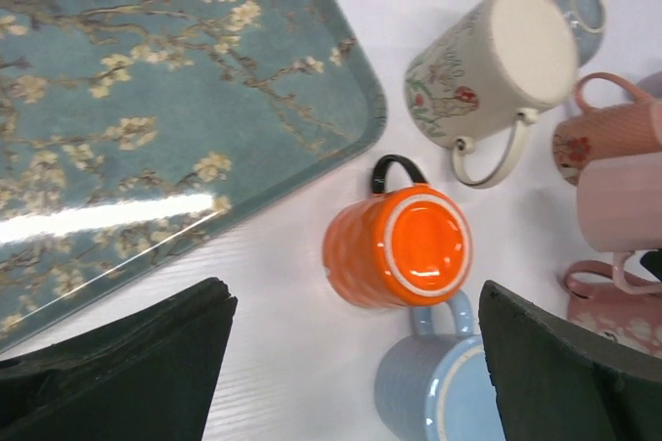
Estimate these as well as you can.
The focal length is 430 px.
In the camera view, which horizontal direction from the gripper is the orange mug located at (396,242) in?
A. right
B. left
A
Looking from the gripper camera, is the cream mug located at (491,75) or the pink mug located at (646,322) the one closer to the fingertips?
A. the pink mug
B. the cream mug
B
Based on the image, should the gripper go right or left to steer clear of the blue mug located at (434,388)?
A. right
B. left
B
Tell me: does a rightward step of the gripper take it toward the blossom-patterned tray located at (149,112)?
A. Yes
B. No
B
If the camera-carrying gripper advances 13 cm, do the fingertips stop short of the point even with the orange mug located at (396,242)?
A. Yes
B. No
B
To bring the blossom-patterned tray located at (149,112) over to the orange mug located at (396,242), does the robot need to move it down or up in the image?
A. down
B. up
A
Will the fingertips go beyond the blue mug located at (434,388) if the gripper is pushed forward 0.8 cm?
A. Yes
B. No
B
Is the orange mug located at (396,242) down or up from the blue mug located at (434,388), going by the image?
A. up
B. down
A
